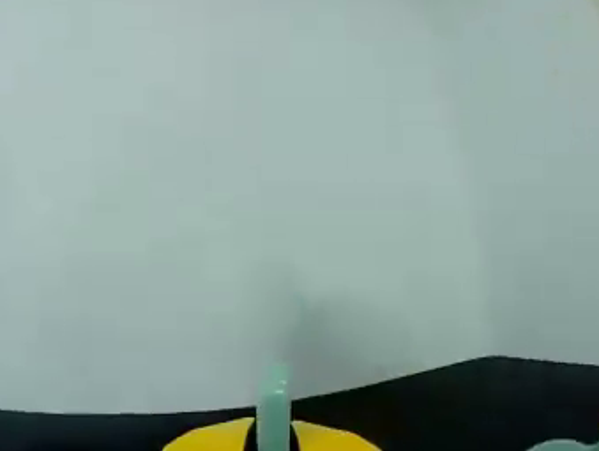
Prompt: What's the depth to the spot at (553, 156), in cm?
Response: 64.3 cm

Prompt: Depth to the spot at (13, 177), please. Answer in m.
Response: 0.595 m

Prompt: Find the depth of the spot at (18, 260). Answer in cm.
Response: 57.8 cm

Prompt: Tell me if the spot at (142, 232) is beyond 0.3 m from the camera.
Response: Yes

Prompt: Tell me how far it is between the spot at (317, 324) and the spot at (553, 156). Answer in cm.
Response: 61.3 cm

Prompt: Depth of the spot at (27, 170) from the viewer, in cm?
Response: 60.6 cm

